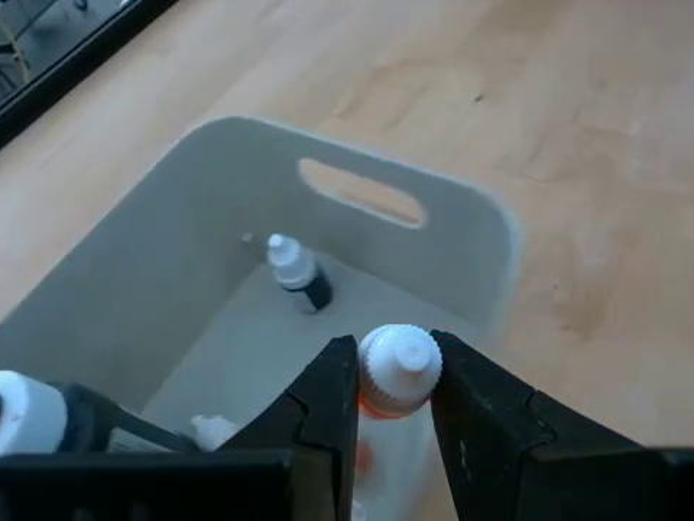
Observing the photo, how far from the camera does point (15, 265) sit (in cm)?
29.7

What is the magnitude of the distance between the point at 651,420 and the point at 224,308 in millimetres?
185

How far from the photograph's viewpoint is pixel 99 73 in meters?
0.41

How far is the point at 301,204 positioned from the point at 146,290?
0.246ft

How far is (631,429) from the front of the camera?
0.16 meters

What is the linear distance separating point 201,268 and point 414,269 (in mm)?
98

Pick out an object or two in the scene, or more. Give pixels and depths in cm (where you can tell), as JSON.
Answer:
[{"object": "white cap", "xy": [295, 272], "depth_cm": 19.2}, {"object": "slot handle", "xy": [383, 200]}]

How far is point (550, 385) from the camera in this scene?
177 mm

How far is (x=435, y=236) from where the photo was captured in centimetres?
15.9

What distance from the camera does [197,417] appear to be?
20.1 cm

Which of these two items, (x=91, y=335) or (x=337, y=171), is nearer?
(x=91, y=335)

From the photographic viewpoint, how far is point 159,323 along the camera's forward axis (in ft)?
0.68

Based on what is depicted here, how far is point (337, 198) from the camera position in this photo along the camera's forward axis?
18.7 centimetres

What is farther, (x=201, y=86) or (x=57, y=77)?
(x=57, y=77)

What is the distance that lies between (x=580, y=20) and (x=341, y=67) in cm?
15.2

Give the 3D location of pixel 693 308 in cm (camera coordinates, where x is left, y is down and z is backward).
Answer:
(-13.3, 1.9, -17.9)

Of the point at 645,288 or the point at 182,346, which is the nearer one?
the point at 645,288

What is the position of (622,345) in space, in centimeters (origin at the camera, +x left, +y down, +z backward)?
(-10.5, 3.2, -17.8)
